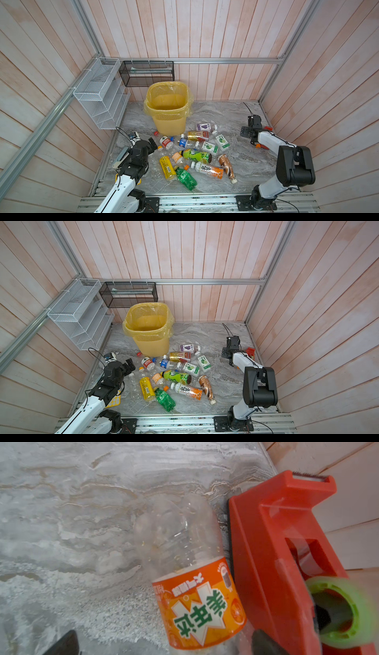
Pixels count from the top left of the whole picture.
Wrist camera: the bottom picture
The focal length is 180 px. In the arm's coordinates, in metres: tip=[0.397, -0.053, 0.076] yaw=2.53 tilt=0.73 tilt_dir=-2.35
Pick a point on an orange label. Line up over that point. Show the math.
Orange label: pixel (198, 602)
Where the gripper would land: (152, 618)
Offset right in the picture ~ 0.023 m
Offset up in the picture ~ 0.016 m
Picture right, in the arm's axes = (cos(yaw), sin(yaw)) = (cos(2.53), sin(2.53)) = (-0.819, 0.574)
Picture up, in the arm's axes = (-sin(yaw), cos(yaw)) = (-0.574, -0.819)
Move = offset right * picture right + offset up * picture up = 0.023 * (-0.819, 0.574) + 0.016 * (-0.574, -0.819) = (-0.028, 0.000) m
New position = tip + move = (0.397, -0.053) + (-0.028, 0.000) = (0.369, -0.053) m
Distance to move = sqrt((-0.028)**2 + 0.000**2) = 0.028 m
Lined up before the move (within 0.02 m)? 0.028 >= 0.02, so no
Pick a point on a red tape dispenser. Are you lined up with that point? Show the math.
Red tape dispenser: pixel (283, 560)
Where the gripper would land: (152, 618)
Offset right in the picture ~ 0.082 m
Offset up in the picture ~ 0.039 m
Picture right, in the arm's axes = (cos(yaw), sin(yaw)) = (cos(2.53), sin(2.53)) = (-0.819, 0.574)
Picture up, in the arm's axes = (-sin(yaw), cos(yaw)) = (-0.574, -0.819)
Move = offset right * picture right + offset up * picture up = 0.082 * (-0.819, 0.574) + 0.039 * (-0.574, -0.819) = (-0.090, 0.015) m
New position = tip + move = (0.397, -0.053) + (-0.090, 0.015) = (0.307, -0.038) m
Distance to move = sqrt((-0.090)**2 + 0.015**2) = 0.091 m
Lined up (within 0.02 m)? 0.091 >= 0.02, so no
